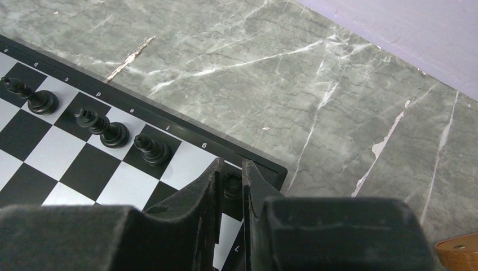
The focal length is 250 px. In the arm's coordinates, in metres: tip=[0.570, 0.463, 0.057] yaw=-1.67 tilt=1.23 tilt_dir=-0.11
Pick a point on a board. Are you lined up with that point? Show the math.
Board: pixel (62, 170)
Where the gripper would land, going straight down: (234, 172)
Error right in the image ≈ -0.123 m
Error up in the image ≈ 0.002 m
Image right, in the arm's axes = (cos(yaw), sin(yaw)) = (cos(-1.67), sin(-1.67)) = (-0.099, -0.995)
Image up, in the arm's axes = (-sin(yaw), cos(yaw)) = (0.995, -0.099)
Move = error right * image right + error up * image up = -0.123 * (-0.099, -0.995) + 0.002 * (0.995, -0.099) = (0.014, 0.122) m
Goal = tip + move = (0.570, 0.463) + (0.014, 0.122) = (0.584, 0.585) m
Distance to move = sqrt(0.014^2 + 0.122^2) = 0.123 m
Lined up (within 0.02 m)? 0.123 >= 0.02, so no
